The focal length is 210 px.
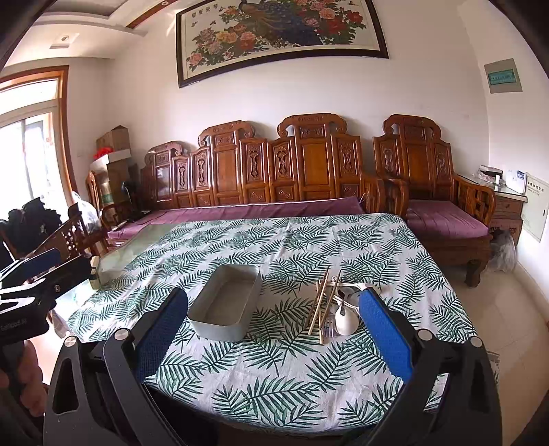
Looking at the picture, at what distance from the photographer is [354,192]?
1.457m

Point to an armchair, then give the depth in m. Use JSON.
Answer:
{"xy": [443, 220], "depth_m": 0.913}

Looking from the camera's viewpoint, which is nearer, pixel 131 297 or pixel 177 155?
pixel 131 297

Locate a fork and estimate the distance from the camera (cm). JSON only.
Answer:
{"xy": [328, 324], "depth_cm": 39.6}

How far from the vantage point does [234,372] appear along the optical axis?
31.9cm

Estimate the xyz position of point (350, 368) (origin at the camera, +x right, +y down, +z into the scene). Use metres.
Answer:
(0.134, 0.238, 0.295)

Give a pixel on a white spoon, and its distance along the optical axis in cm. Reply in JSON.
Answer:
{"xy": [345, 319], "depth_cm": 37.7}

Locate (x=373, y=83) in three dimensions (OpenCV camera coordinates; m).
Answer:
(0.766, -1.136, 1.187)

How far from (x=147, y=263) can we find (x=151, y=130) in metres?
1.715

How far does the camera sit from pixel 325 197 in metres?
1.520

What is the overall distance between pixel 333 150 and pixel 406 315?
1318 mm

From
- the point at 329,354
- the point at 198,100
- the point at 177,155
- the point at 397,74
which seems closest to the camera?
the point at 329,354

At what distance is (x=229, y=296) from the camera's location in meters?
0.519

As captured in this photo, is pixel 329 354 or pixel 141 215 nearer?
pixel 329 354

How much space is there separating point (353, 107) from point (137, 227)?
1941mm

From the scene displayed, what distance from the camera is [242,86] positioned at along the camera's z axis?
1.424 m

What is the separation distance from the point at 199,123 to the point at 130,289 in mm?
1577

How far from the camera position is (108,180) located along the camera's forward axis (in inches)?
62.63

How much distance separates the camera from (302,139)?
57.68 inches

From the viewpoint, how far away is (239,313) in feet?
1.511
